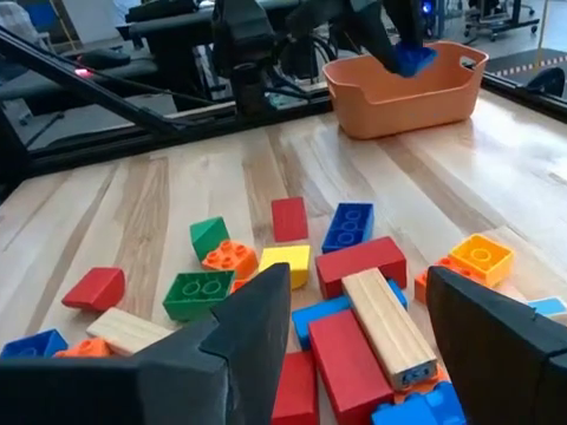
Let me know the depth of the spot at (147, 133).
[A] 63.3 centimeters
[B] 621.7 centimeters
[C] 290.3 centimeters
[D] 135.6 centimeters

[A] 63.3 centimeters

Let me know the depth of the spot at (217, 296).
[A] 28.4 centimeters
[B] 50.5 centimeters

[A] 28.4 centimeters

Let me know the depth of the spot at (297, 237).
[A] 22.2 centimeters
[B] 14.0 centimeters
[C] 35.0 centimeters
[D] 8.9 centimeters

[C] 35.0 centimeters

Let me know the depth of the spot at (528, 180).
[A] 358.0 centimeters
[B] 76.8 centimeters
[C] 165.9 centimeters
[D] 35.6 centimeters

[D] 35.6 centimeters

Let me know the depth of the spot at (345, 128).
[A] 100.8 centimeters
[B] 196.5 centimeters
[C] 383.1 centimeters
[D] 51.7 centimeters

[D] 51.7 centimeters

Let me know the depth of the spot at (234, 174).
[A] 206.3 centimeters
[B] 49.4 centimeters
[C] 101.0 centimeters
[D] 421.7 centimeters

[B] 49.4 centimeters

